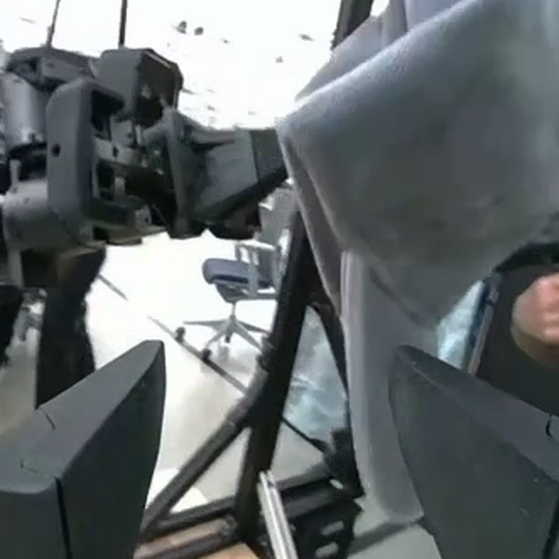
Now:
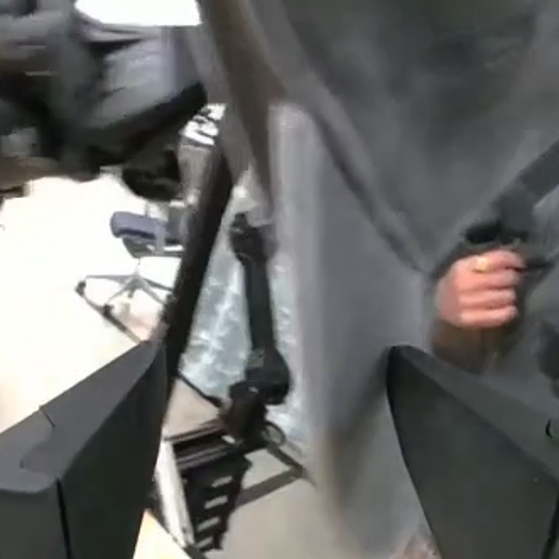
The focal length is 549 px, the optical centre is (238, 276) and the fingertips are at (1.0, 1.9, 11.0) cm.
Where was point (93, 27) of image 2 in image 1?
[197, 131]
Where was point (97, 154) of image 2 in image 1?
[201, 224]
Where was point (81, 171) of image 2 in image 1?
[188, 233]
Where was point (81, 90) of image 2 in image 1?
[188, 176]
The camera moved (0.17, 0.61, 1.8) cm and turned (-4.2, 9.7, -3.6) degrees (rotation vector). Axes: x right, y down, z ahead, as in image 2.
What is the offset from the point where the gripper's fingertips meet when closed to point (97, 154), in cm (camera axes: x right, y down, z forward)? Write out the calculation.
Match in image 1: (201, 224)
Lens distortion: small
Corrected for the turn = (201, 224) rotated by (4.2, -9.7, 3.6) degrees = (110, 176)
Disparity in y = 176 − 154 = 22 px
Pixels from centre = 176 − 276 = -100 px
Depth = (focal length × move down − pixels from centre × move ahead) ÷ disparity = (549 × 0.61 − (-100) × 1.8) ÷ 22 = (334.89 − (-180)) ÷ 22 = 514.89 ÷ 22 = 23.4 cm
Right of the camera = (x − centre x) × depth ÷ focal length = (97 − 238) × 23.4 ÷ 549 = -6.0 cm
Down from the camera = (y − centre y) × depth ÷ focal length = (154 − 276) × 23.4 ÷ 549 = -5.2 cm
From the fingertips = (right, down, depth) − fingertips = (-6.0, -5.2, 23.4) − (1.0, 1.9, 11.0) = (-7.0, -7.1, 12.4) cm
Would the fingertips close on that exact spot? no
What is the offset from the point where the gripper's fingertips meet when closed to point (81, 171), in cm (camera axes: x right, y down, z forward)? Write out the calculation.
Match in image 1: (188, 233)
Lens distortion: small
Corrected for the turn = (188, 233) rotated by (4.2, -9.7, 3.6) degrees = (95, 184)
Disparity in x = 95 − 81 = 14 px
Pixels from centre = 95 − 238 = -143 px
Depth = (focal length × move right − pixels from centre × move ahead) ÷ disparity = (549 × 0.17 − (-143) × 1.8) ÷ 14 = (93.33 − (-257.4)) ÷ 14 = 350.73 ÷ 14 = 25.1 cm
Right of the camera = (x − centre x) × depth ÷ focal length = (81 − 238) × 25.1 ÷ 549 = -7.2 cm
Down from the camera = (y − centre y) × depth ÷ focal length = (171 − 276) × 25.1 ÷ 549 = -4.8 cm
From the fingertips = (right, down, depth) − fingertips = (-7.2, -4.8, 25.1) − (1.0, 1.9, 11.0) = (-8.2, -6.7, 14.1) cm
Would the fingertips close on that exact spot? no
